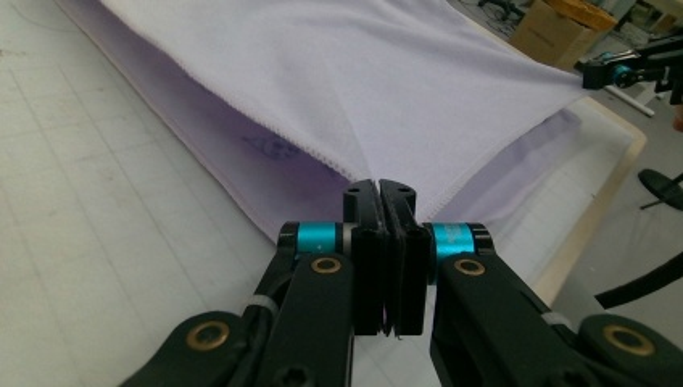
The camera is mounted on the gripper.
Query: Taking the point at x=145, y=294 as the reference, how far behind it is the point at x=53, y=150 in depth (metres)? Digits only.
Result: 0.027
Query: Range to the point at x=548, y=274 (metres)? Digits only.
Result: 0.196
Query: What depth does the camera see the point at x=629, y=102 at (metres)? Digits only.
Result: 2.715
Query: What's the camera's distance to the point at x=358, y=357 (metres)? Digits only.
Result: 0.132
